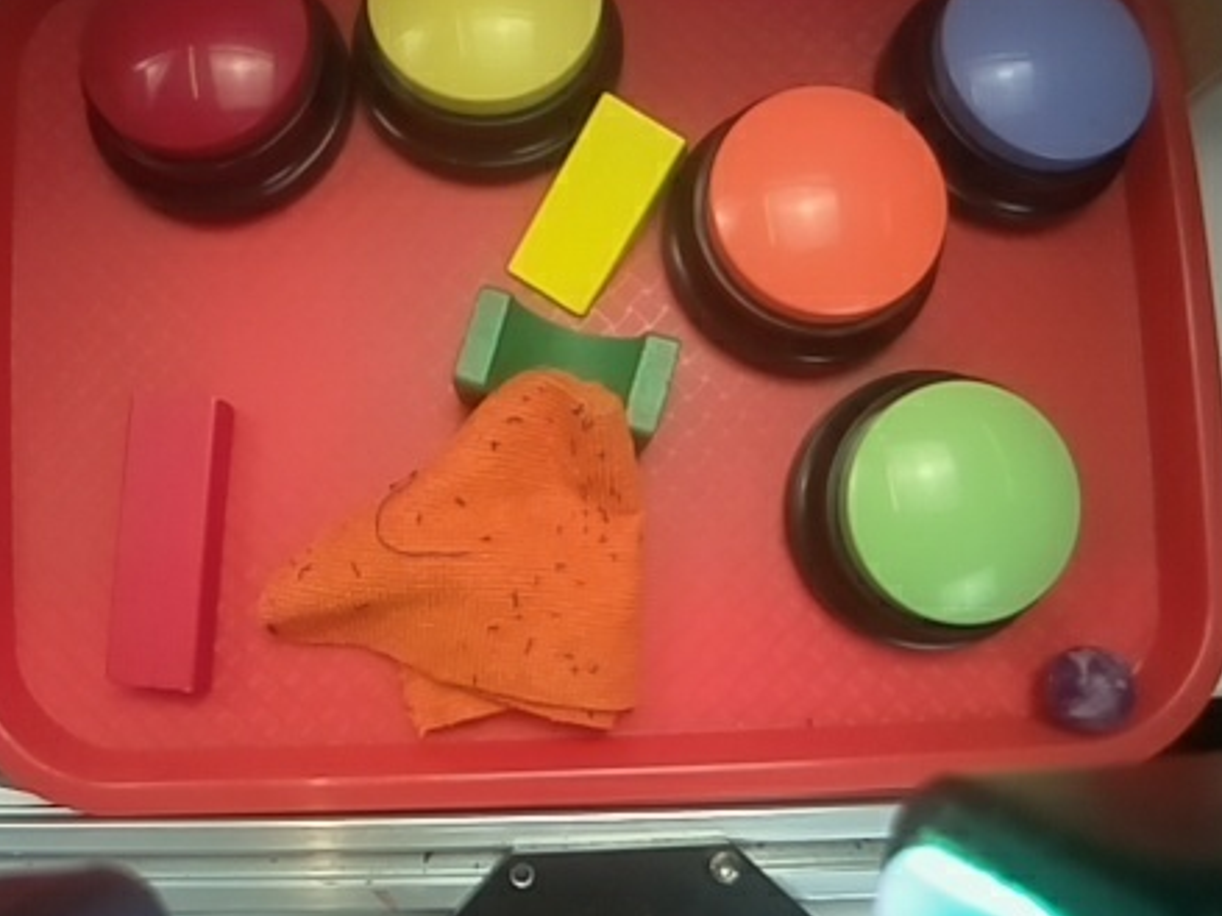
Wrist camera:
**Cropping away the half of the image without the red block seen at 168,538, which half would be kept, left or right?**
left

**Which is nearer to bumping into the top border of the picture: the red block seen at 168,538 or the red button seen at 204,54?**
the red button

